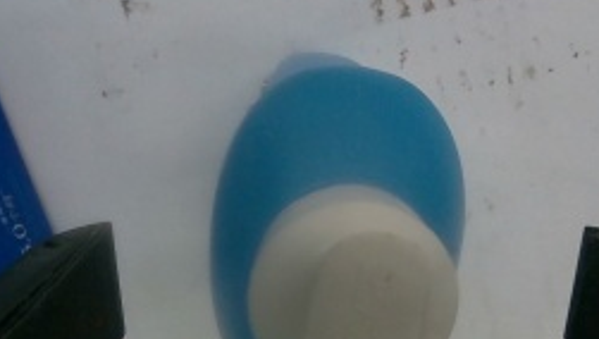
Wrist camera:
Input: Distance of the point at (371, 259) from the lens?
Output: 7 cm
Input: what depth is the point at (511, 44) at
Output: 26 cm
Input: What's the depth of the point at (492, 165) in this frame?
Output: 27 cm
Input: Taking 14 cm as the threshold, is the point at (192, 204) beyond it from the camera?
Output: yep
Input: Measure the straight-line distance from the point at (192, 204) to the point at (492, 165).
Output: 16 cm
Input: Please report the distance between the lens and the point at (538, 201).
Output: 28 cm
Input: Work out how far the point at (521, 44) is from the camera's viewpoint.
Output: 26 cm
